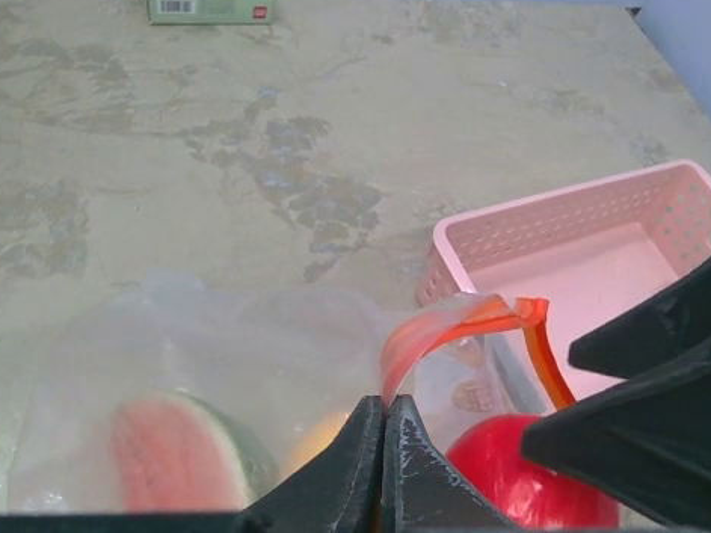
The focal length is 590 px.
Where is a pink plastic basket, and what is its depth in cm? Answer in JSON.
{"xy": [595, 246], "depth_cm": 54.9}
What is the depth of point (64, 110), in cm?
44.6
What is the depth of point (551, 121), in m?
0.63
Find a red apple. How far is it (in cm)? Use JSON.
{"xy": [538, 499], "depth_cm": 21.8}
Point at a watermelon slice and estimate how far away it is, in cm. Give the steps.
Location: (186, 458)
Edges: (114, 453), (266, 450)
Size in the image = √((266 − 114)² + (453 − 450)²) = 152 px
Actual size ≈ 8.6 cm
Distance = focal length × actual size / size in the image = 590 × 8.6 / 152 = 33.4 cm
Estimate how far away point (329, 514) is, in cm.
7.6
